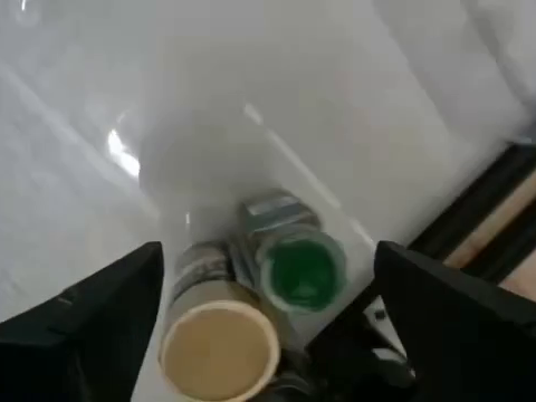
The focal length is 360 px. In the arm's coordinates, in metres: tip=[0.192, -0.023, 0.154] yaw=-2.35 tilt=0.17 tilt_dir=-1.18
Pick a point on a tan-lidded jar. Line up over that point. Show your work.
Tan-lidded jar: pixel (220, 346)
Spot straight below the gripper: (242, 177)
Offset right in the image ≈ -0.017 m
Offset up in the image ≈ -0.068 m
Image right, in the arm's axes = (cos(yaw), sin(yaw)) = (cos(-2.35), sin(-2.35)) = (-0.703, -0.711)
Image up, in the arm's axes = (-sin(yaw), cos(yaw)) = (0.711, -0.703)
Move = offset right * image right + offset up * image up = -0.017 * (-0.703, -0.711) + (-0.068) * (0.711, -0.703) = (-0.036, 0.060) m
Goal = tip + move = (0.192, -0.023) + (-0.036, 0.060) = (0.156, 0.037) m
Length of the move = sqrt((-0.036)^2 + 0.060^2) = 0.070 m
Lined up before the move (within 0.02 m)? 0.070 >= 0.02, so no
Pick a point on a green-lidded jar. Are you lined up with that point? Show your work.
Green-lidded jar: pixel (302, 271)
Spot straight below the gripper: (242, 177)
Offset right in the image ≈ 0.027 m
Offset up in the image ≈ -0.039 m
Image right, in the arm's axes = (cos(yaw), sin(yaw)) = (cos(-2.35), sin(-2.35)) = (-0.703, -0.711)
Image up, in the arm's axes = (-sin(yaw), cos(yaw)) = (0.711, -0.703)
Move = offset right * image right + offset up * image up = 0.027 * (-0.703, -0.711) + (-0.039) * (0.711, -0.703) = (-0.047, 0.008) m
Goal = tip + move = (0.192, -0.023) + (-0.047, 0.008) = (0.145, -0.015) m
Length of the move = sqrt((-0.047)^2 + 0.008^2) = 0.048 m
Lined up (within 0.02 m)? 0.048 >= 0.02, so no
